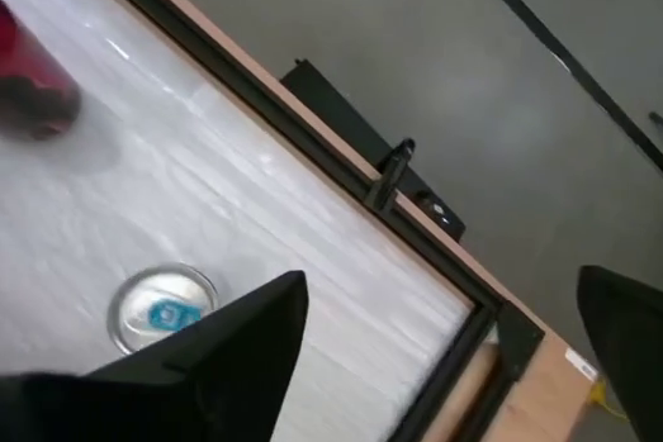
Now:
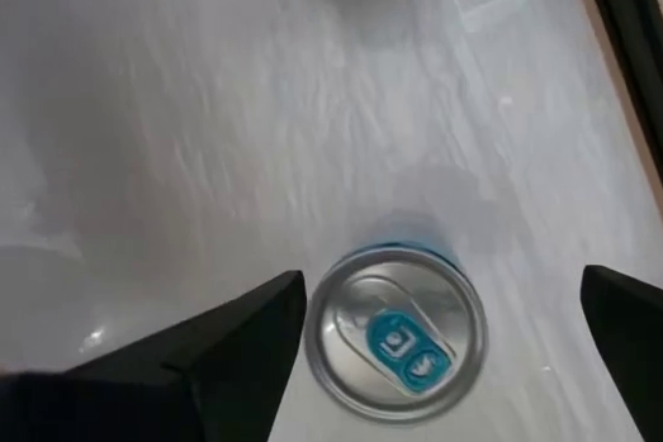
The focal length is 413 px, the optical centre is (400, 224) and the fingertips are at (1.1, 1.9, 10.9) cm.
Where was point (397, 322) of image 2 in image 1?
[164, 306]
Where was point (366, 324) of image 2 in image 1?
[146, 314]
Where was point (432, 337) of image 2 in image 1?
[187, 304]
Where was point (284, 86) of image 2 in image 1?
[27, 235]
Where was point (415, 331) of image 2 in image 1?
[176, 306]
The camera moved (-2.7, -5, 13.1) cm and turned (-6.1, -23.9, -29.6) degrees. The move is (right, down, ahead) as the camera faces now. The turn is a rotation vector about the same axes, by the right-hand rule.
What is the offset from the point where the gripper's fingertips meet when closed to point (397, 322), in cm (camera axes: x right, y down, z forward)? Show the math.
Same point in image 1: (164, 306)
Lens distortion: small
With the camera's turn undone = (164, 306) rotated by (6.1, 23.9, 29.6) degrees = (354, 185)
Parallax in y = 185 - 322 = -137 px
Pixels from centre = 185 - 224 = -39 px
Depth = (focal length * move down - pixels from centre * move ahead) / parallax = (413 * (-5) - (-39) * 13.1) / (-137) = (-2065 - (-510.9)) / (-137) = -1554.1 / (-137) = 11.3 cm
Right of the camera = (x - centre x) * depth / focal length = (397 - 400) * 11.3 / 413 = -0.1 cm
Down from the camera = (y - centre y) * depth / focal length = (322 - 224) * 11.3 / 413 = 2.7 cm
Offset = (right, down, depth) - fingertips = (-0.1, 2.7, 11.3) - (1.1, 1.9, 10.9) = (-1.2, 0.8, 0.4) cm
Between the fingers? yes
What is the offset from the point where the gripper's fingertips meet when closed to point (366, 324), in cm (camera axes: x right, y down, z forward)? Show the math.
Same point in image 1: (146, 314)
Lens distortion: small
With the camera's turn undone = (146, 314) rotated by (6.1, 23.9, 29.6) degrees = (340, 184)
Parallax in y = 184 - 324 = -140 px
Pixels from centre = 184 - 224 = -40 px
Depth = (focal length * move down - pixels from centre * move ahead) / parallax = (413 * (-5) - (-40) * 13.1) / (-140) = (-2065 - (-524)) / (-140) = -1541 / (-140) = 11.0 cm
Right of the camera = (x - centre x) * depth / focal length = (366 - 400) * 11.0 / 413 = -0.9 cm
Down from the camera = (y - centre y) * depth / focal length = (324 - 224) * 11.0 / 413 = 2.7 cm
Offset = (right, down, depth) - fingertips = (-0.9, 2.7, 11.0) - (1.1, 1.9, 10.9) = (-2.0, 0.8, 0.1) cm
Between the fingers? yes
